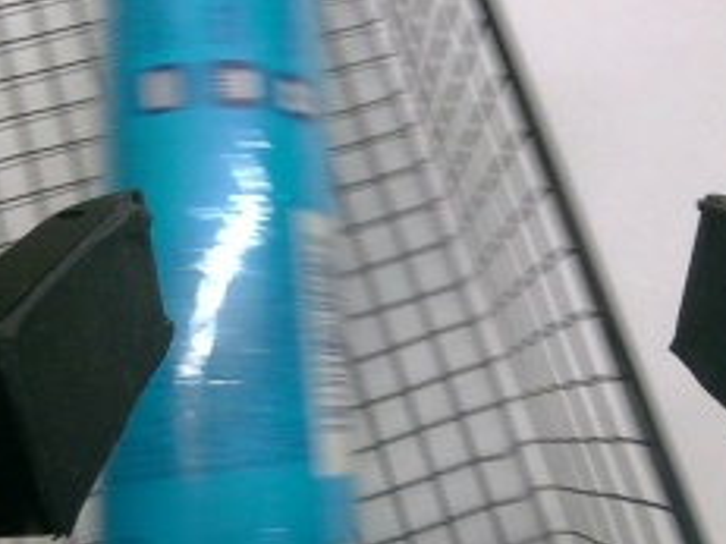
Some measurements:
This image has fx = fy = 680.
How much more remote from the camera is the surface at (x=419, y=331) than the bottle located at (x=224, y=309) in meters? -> 0.071 meters
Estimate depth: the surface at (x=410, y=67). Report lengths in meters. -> 0.223 meters
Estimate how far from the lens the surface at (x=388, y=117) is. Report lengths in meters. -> 0.219 meters
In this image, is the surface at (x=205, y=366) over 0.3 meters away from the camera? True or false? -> False
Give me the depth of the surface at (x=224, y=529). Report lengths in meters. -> 0.119 meters
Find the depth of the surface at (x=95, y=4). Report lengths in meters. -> 0.230 meters
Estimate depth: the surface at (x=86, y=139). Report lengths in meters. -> 0.217 meters
